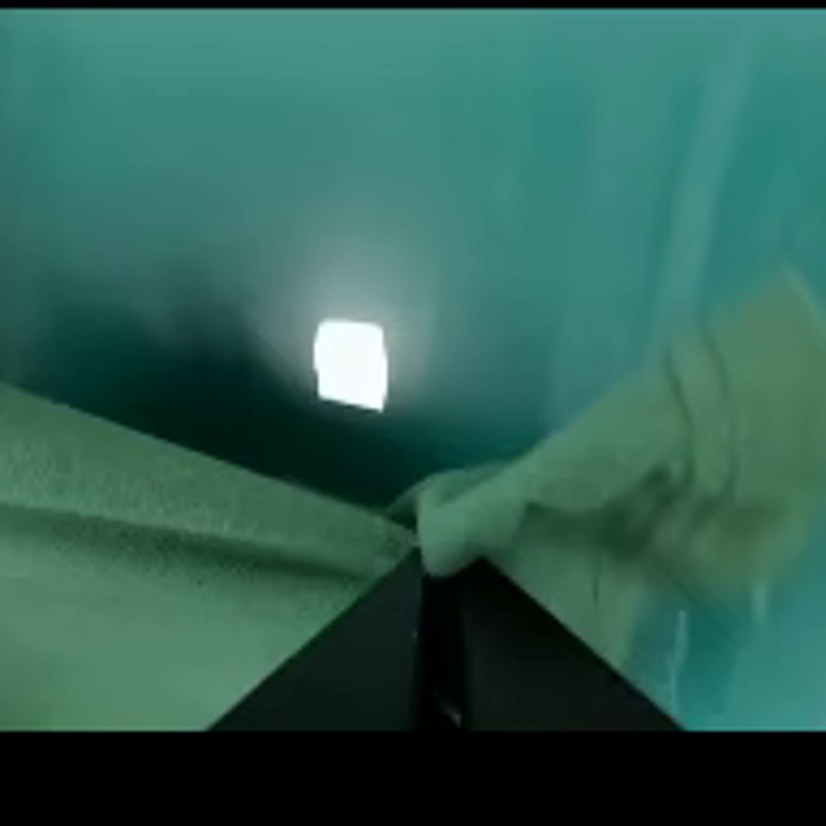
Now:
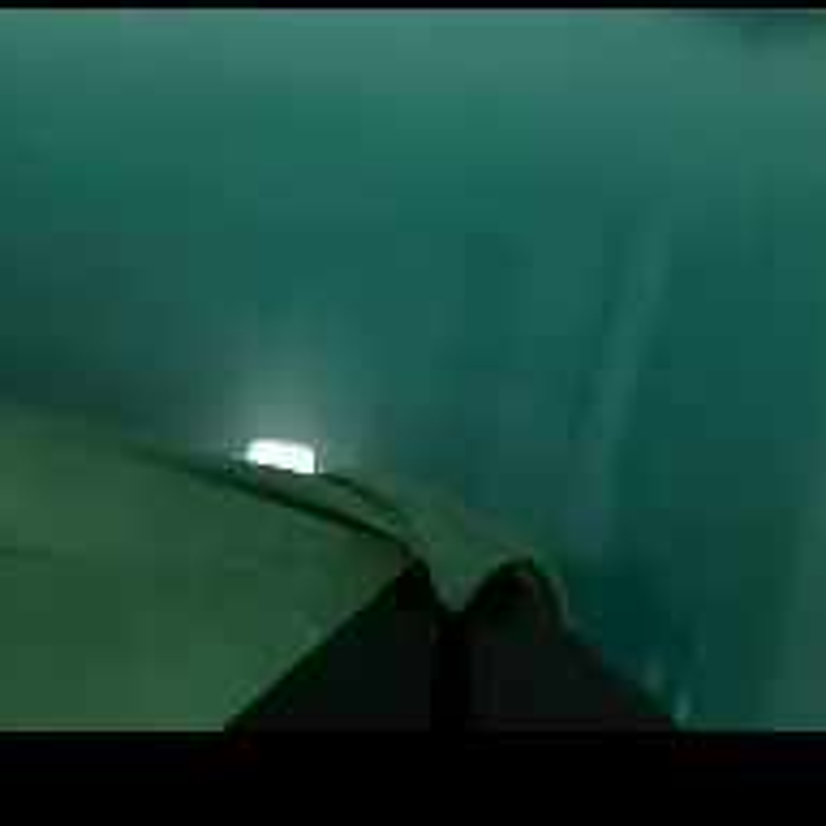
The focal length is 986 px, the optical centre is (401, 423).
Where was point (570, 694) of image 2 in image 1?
on the gripper
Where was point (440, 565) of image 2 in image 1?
on the gripper
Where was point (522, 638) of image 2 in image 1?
on the gripper
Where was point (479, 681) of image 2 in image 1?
on the gripper
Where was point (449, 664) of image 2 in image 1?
on the gripper
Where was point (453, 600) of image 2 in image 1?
on the gripper
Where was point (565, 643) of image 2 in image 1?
on the gripper
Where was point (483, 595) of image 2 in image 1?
on the gripper
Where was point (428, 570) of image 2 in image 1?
on the gripper
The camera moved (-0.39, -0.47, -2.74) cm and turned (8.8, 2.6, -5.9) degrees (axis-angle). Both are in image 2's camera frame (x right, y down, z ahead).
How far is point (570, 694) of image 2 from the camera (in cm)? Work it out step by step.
Same point in image 1: it moves with the camera, so can't triangulate
Depth by eye ≈ 11.1 cm
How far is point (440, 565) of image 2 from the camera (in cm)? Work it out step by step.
Same point in image 1: it moves with the camera, so can't triangulate
Depth by eye ≈ 15.8 cm
